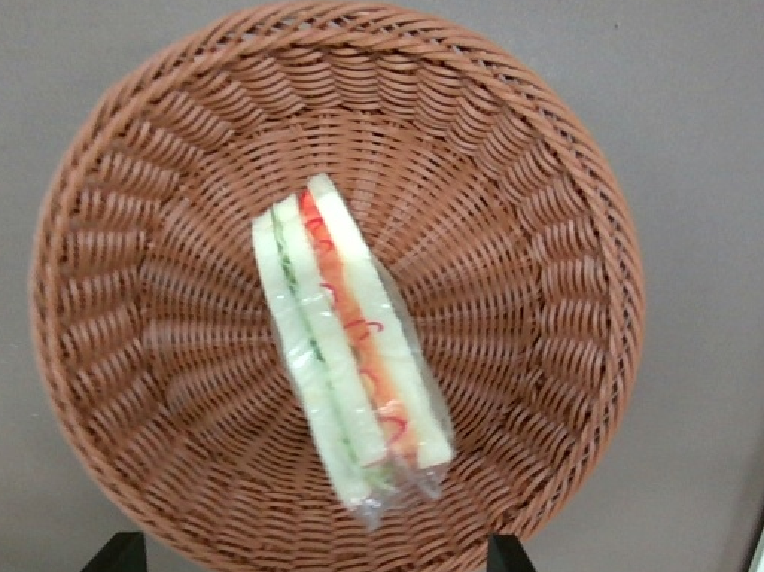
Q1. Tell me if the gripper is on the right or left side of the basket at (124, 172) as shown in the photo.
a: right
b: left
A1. a

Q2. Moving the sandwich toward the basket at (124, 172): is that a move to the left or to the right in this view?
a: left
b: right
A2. a

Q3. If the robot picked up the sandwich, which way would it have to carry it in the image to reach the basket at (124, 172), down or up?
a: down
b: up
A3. b

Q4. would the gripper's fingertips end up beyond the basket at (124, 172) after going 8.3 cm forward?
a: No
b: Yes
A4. a

